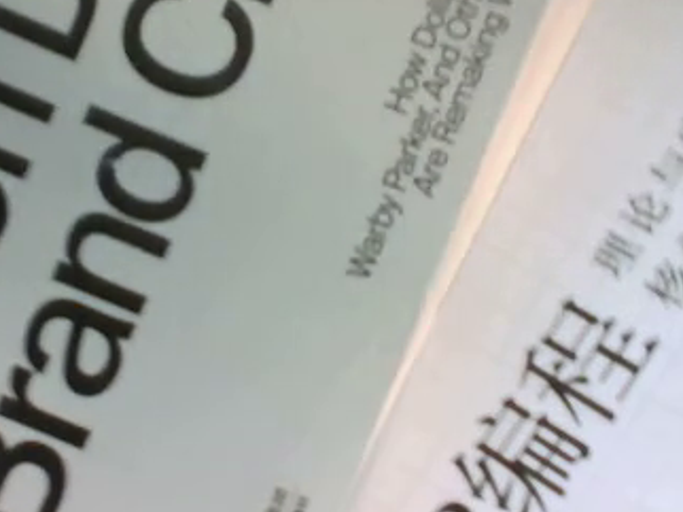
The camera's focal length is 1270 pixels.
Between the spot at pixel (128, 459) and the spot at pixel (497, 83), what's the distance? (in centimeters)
8.6cm
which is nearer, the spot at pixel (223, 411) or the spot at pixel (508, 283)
The spot at pixel (223, 411)
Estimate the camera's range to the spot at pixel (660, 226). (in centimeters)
24.7cm
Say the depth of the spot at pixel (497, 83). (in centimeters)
21.5cm
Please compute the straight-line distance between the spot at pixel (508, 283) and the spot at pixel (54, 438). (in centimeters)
9.6cm
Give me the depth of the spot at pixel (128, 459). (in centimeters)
20.2cm
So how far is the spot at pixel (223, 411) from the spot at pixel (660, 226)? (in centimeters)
9.4cm
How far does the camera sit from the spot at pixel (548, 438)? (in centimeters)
24.2cm
